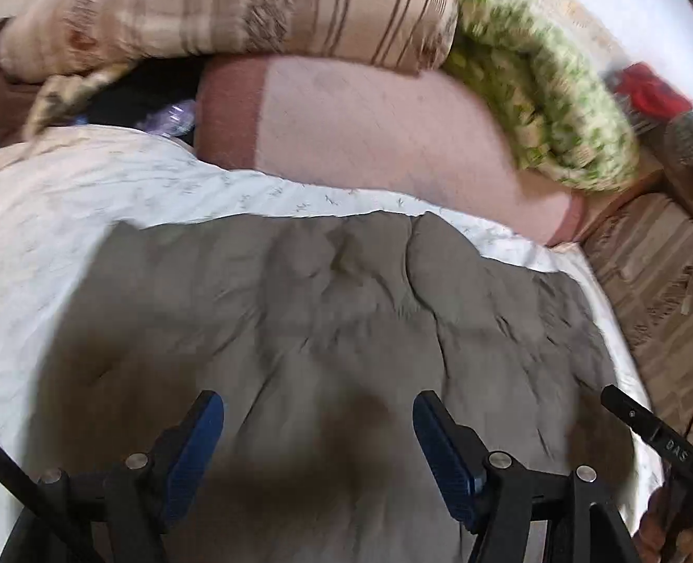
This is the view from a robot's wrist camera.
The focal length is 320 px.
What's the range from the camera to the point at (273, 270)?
Roughly 19.6 centimeters from the viewpoint.
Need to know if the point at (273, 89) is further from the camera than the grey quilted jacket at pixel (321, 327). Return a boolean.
True
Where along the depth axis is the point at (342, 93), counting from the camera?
41.2 centimeters or so.
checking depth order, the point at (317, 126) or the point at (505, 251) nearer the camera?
Should be the point at (317, 126).
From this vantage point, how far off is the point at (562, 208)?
It's about 56.8 centimeters away.
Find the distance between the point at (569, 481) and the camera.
Depth: 6.1 centimeters.
